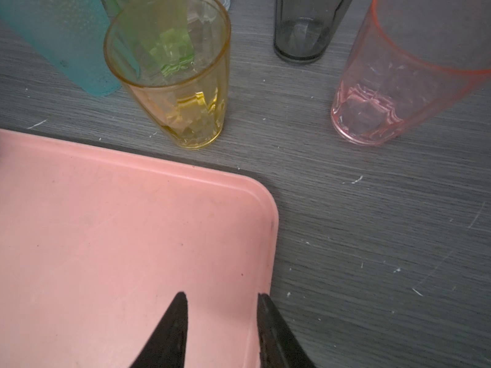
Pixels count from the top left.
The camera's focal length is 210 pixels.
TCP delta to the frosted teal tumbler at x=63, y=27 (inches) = left by 5, up by 5, forward by 5
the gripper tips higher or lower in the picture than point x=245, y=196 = lower
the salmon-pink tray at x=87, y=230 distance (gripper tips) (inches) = 6
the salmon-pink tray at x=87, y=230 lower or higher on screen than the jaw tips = higher
